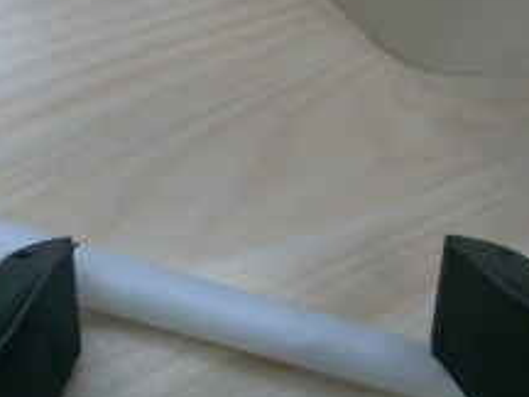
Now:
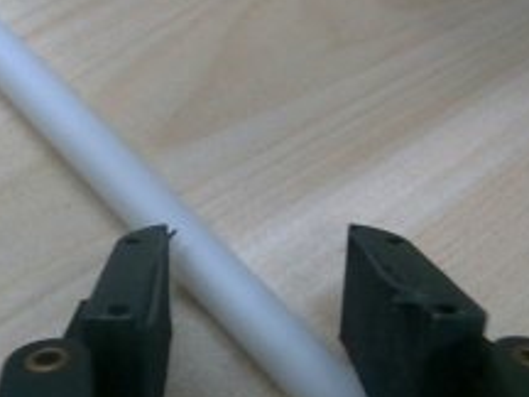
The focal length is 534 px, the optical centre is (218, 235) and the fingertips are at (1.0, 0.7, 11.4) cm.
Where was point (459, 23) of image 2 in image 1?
[511, 155]
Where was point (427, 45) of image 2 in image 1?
[478, 175]
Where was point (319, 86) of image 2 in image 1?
[366, 208]
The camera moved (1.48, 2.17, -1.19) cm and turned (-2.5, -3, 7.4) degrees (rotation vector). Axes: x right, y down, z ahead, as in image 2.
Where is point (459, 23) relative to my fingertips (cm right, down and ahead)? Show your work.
Same point in image 1: (511, 155)
Lens distortion: small
With the camera's turn undone = (511, 155) rotated by (2.5, 3, -7.4) degrees = (536, 88)
Disparity in x = 536 - 459 = 77 px
Pixels from centre = 536 - 218 = 318 px
Depth = (focal length * move right - pixels from centre * move ahead) / disparity = (534 * 1.48 - 318 * (-1.19)) / 77 = (790.32 - (-378.42)) / 77 = 1168.74 / 77 = 15.2 cm
Right of the camera = (x - centre x) * depth / focal length = (459 - 218) * 15.2 / 534 = 6.9 cm
Down from the camera = (y - centre y) * depth / focal length = (23 - 235) * 15.2 / 534 = -6.0 cm
From the fingertips = (right, down, depth) - fingertips = (6.9, -6.0, 15.2) - (1.0, 0.7, 11.4) = (5.9, -6.7, 3.8) cm
Between the fingers? no
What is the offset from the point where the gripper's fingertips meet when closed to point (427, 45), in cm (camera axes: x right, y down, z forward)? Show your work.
Same point in image 1: (478, 175)
Lens distortion: small
With the camera's turn undone = (478, 175) rotated by (2.5, 3, -7.4) degrees = (504, 113)
Disparity in x = 504 - 427 = 77 px
Pixels from centre = 504 - 218 = 286 px
Depth = (focal length * move right - pixels from centre * move ahead) / disparity = (534 * 1.48 - 286 * (-1.19)) / 77 = (790.32 - (-340.34)) / 77 = 1130.66 / 77 = 14.7 cm
Right of the camera = (x - centre x) * depth / focal length = (427 - 218) * 14.7 / 534 = 5.8 cm
Down from the camera = (y - centre y) * depth / focal length = (45 - 235) * 14.7 / 534 = -5.2 cm
From the fingertips = (right, down, depth) - fingertips = (5.8, -5.2, 14.7) - (1.0, 0.7, 11.4) = (4.8, -5.9, 3.3) cm
Between the fingers? no
